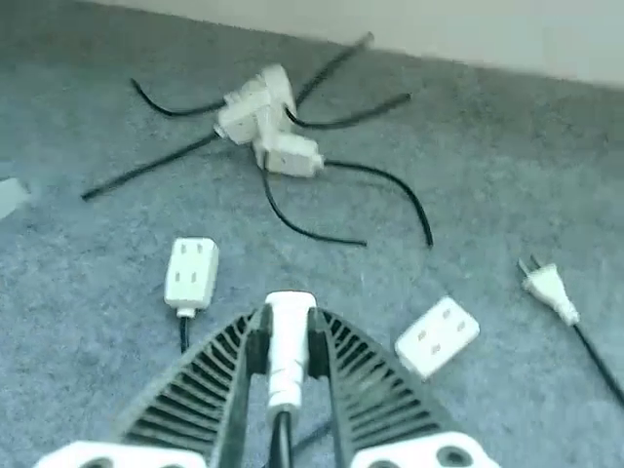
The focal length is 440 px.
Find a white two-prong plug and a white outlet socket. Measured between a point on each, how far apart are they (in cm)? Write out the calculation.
White two-prong plug: pixel (289, 352), depth ≈ 11.6 cm
White outlet socket: pixel (192, 272), depth ≈ 31.0 cm
Gap in the image plane ≈ 8.3 cm
Depth gap = 31.0 - 11.6 = 19.4 cm
Total distance = √(gap in the image plane² + depth gap²) = √(8.3² + 19.4²) = 21.1 cm
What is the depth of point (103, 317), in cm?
31.8
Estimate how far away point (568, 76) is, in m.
0.420
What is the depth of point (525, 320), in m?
0.304
